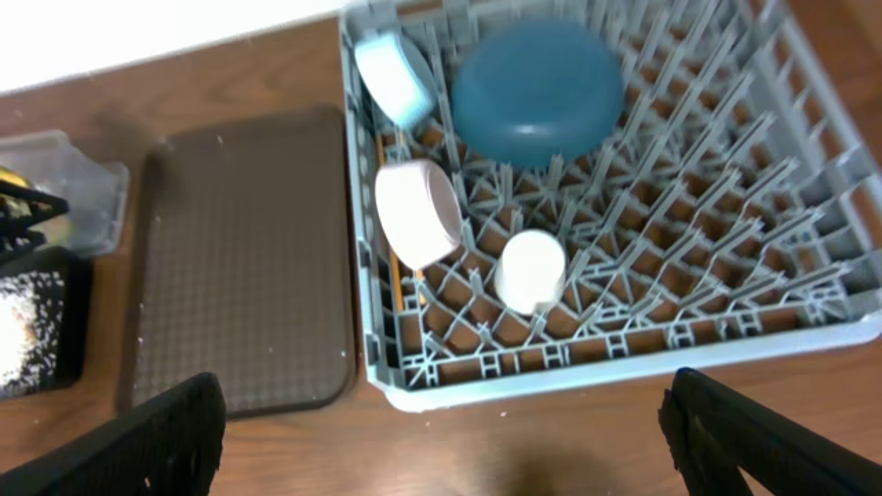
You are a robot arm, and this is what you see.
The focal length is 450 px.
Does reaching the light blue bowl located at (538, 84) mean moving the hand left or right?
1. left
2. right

2. right

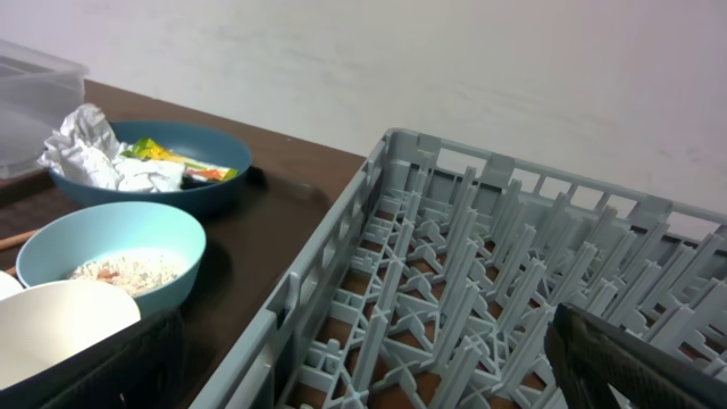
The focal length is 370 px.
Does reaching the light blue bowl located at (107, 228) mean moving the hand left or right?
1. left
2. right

1. left

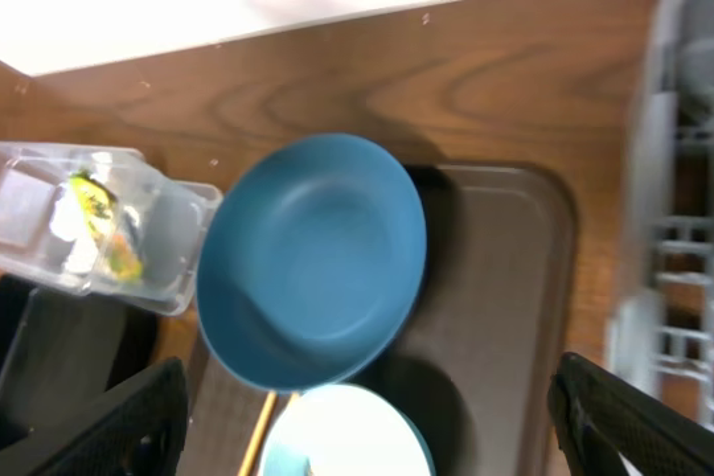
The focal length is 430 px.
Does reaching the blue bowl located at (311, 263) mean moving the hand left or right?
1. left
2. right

1. left

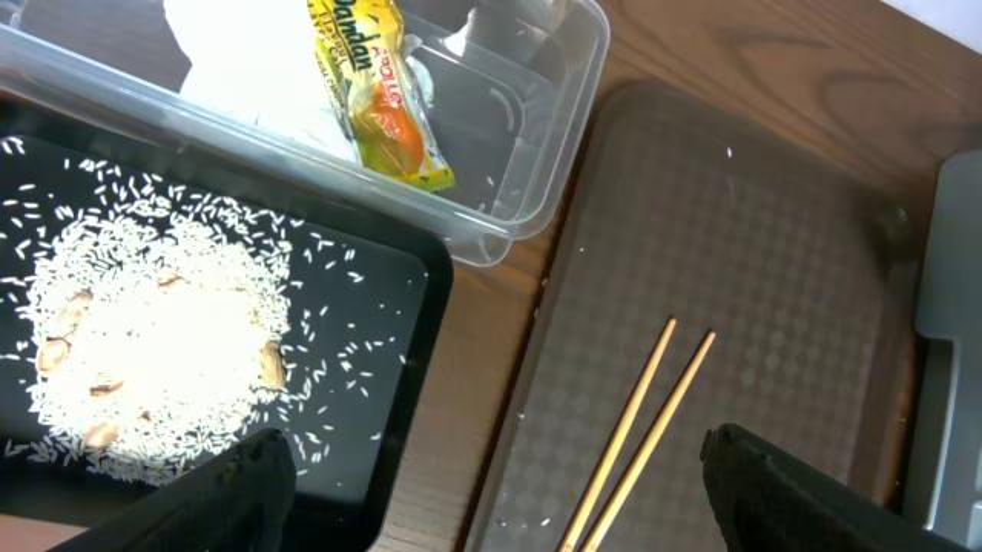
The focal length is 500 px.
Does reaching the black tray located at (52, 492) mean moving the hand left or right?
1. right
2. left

2. left

